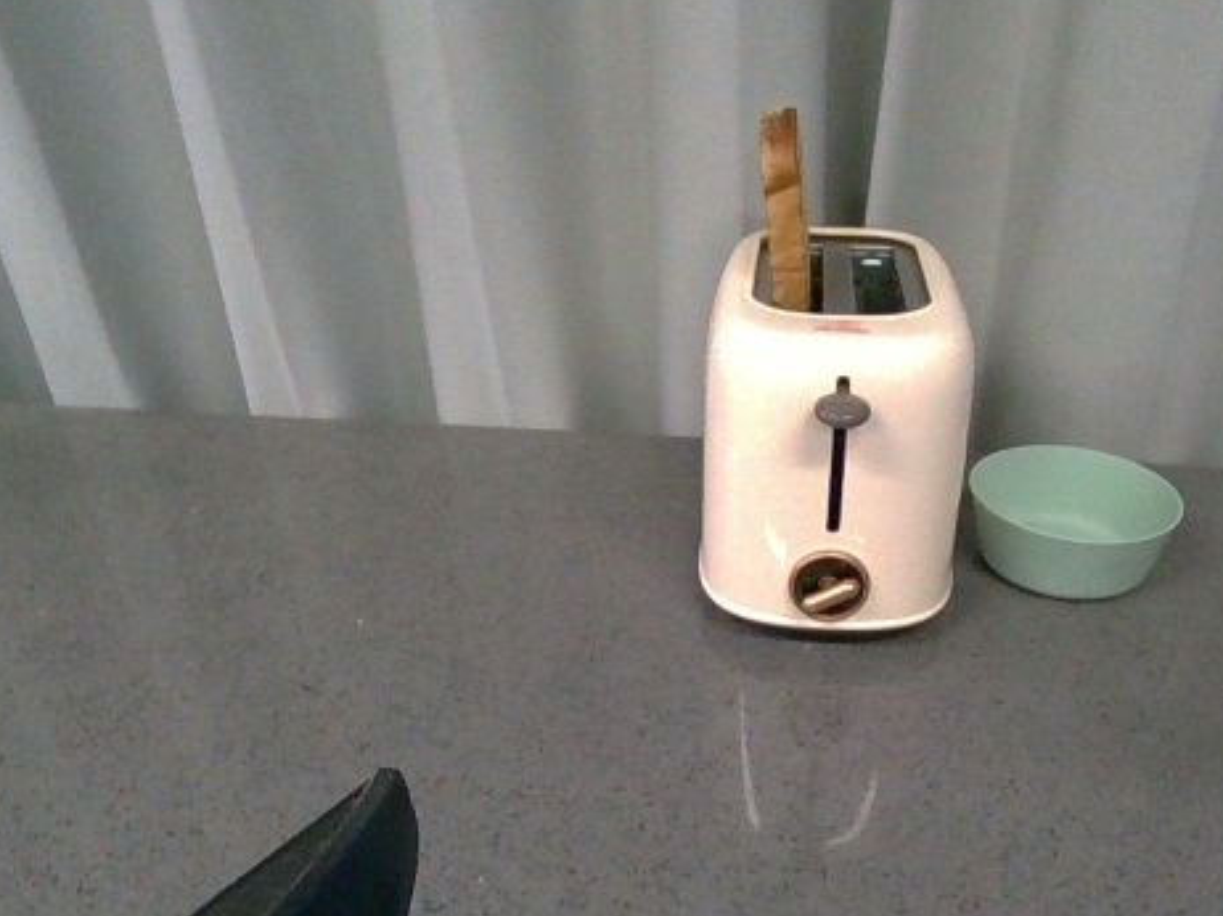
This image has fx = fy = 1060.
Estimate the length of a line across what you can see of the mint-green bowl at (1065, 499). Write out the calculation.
True size ≈ 11.2 cm
Opposite edges: (978, 522), (1179, 522)
Size in pixels = 1179 - 978 = 201 px
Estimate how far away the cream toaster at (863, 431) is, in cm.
50.2
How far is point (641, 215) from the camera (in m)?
0.71
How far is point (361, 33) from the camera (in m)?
0.66
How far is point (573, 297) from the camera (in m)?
0.75
